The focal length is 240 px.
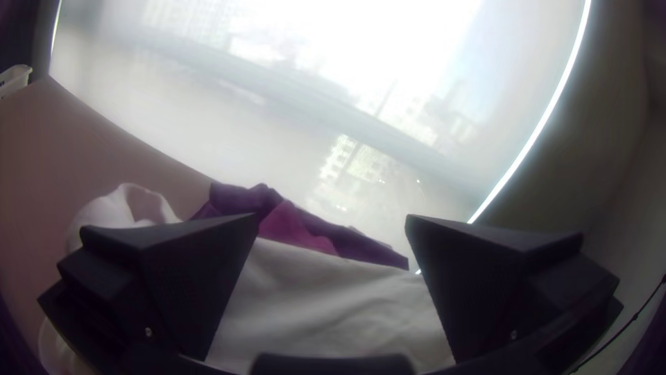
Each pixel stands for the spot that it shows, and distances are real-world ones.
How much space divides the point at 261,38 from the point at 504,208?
0.809 meters

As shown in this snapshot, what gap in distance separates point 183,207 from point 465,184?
0.669 meters

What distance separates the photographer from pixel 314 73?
51.5 cm

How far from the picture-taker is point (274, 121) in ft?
1.850

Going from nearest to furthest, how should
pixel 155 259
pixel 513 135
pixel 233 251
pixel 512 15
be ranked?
1. pixel 155 259
2. pixel 233 251
3. pixel 512 15
4. pixel 513 135

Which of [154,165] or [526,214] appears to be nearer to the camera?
[154,165]

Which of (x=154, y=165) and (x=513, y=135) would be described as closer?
(x=154, y=165)

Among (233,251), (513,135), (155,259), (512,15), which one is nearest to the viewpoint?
(155,259)

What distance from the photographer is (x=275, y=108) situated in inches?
21.93

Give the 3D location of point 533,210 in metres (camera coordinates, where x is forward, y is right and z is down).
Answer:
(0.517, 0.598, 0.154)

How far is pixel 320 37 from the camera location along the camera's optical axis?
47.6 cm

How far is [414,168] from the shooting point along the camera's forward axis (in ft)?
1.932

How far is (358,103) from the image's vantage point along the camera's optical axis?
535 mm

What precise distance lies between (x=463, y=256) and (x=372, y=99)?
0.494m

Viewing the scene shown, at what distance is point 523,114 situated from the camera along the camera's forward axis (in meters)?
0.475

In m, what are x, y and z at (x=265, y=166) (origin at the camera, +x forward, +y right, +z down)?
(0.589, -0.173, 0.018)

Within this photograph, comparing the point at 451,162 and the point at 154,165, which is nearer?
the point at 154,165

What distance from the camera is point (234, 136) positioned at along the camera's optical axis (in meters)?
0.571

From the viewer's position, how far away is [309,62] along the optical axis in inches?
19.83

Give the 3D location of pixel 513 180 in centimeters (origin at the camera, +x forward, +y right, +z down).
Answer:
(55.0, 52.5, 6.3)

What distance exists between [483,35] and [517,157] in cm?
35.3

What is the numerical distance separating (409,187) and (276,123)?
1.246 ft

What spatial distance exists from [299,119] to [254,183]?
18.6cm
